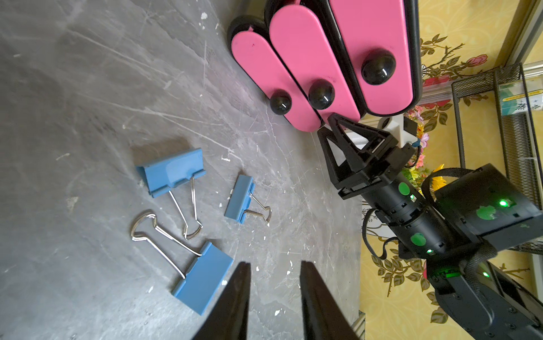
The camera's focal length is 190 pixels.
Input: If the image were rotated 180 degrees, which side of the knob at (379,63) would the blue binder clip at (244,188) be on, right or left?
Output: Right.
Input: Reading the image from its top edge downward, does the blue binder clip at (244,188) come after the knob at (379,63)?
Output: Yes.
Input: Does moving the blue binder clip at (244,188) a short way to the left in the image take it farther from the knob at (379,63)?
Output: Yes.
